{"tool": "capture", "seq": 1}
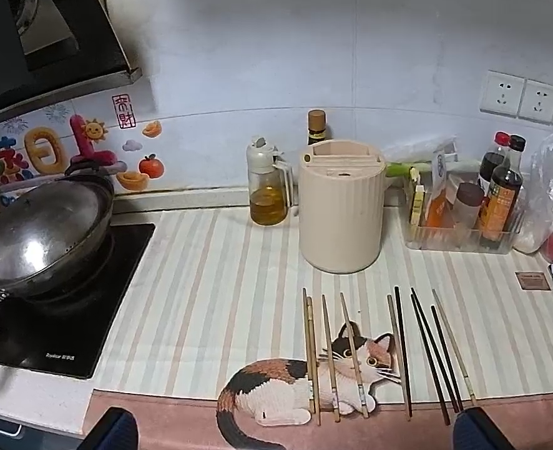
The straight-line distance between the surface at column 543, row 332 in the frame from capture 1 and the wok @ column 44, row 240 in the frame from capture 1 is 31.6 in.
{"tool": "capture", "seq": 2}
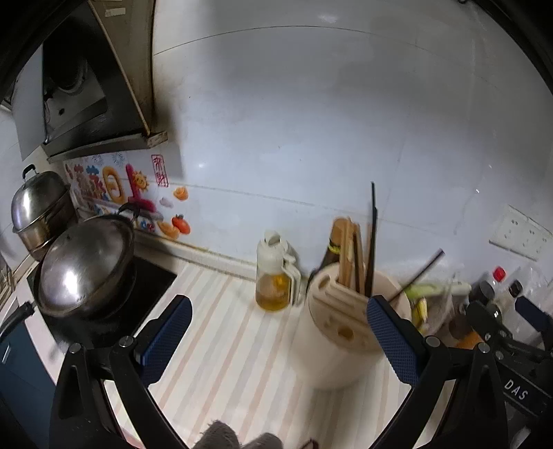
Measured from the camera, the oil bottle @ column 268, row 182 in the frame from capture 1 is 27.0 in away.
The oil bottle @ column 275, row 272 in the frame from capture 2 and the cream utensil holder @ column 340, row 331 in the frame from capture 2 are 6.7 in apart.
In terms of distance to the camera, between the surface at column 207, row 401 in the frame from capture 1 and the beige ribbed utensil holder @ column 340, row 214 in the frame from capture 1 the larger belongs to the beige ribbed utensil holder @ column 340, row 214 in the frame from capture 1.
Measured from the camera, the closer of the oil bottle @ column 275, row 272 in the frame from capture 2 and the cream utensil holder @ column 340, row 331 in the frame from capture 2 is the cream utensil holder.
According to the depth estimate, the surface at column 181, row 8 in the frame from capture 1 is 21.4 in from the camera.
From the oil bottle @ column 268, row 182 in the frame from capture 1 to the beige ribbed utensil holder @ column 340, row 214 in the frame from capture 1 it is 7.3 in.
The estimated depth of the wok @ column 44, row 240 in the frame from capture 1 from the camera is 20.3 in.
